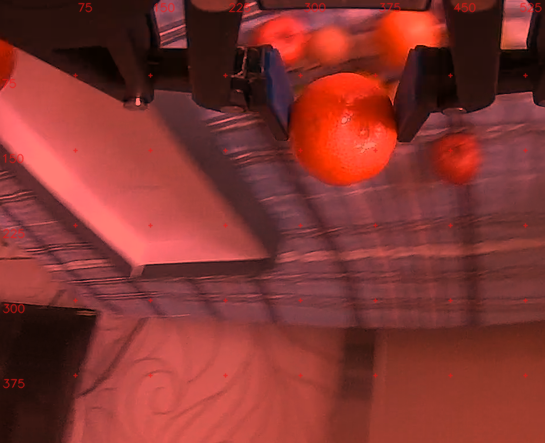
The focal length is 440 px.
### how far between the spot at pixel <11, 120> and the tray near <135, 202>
Roughly 14.3 cm.

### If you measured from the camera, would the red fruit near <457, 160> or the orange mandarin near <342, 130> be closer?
the orange mandarin

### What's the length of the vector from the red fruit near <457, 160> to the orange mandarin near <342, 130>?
Estimated: 17.3 cm.

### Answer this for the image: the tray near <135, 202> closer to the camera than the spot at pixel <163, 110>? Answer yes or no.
No

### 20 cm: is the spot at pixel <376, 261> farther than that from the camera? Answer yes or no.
Yes

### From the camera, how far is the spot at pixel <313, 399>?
That's 60.7 cm.

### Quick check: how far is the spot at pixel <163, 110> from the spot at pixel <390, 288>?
approx 29.8 cm

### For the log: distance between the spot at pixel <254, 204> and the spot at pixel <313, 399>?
Close to 38.0 cm.

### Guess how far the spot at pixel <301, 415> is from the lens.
Estimated at 59.8 cm.

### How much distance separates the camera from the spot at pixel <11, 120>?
Approximately 32.0 cm.

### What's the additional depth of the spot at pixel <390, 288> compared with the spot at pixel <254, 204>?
It's 8.6 cm deeper.

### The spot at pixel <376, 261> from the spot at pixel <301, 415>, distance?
Best guess: 31.0 cm.

